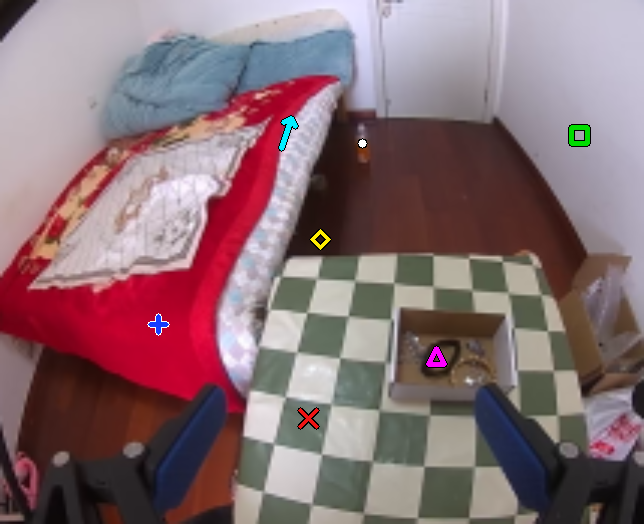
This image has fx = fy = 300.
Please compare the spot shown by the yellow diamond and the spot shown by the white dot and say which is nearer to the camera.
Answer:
the spot shown by the yellow diamond
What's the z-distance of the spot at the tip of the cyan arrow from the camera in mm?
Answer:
1082 mm
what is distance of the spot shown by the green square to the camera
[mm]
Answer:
860 mm
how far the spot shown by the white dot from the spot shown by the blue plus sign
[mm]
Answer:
1415 mm
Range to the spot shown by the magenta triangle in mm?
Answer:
425 mm
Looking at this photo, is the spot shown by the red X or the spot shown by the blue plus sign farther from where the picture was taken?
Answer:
the spot shown by the blue plus sign
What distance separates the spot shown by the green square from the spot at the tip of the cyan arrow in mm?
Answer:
1228 mm
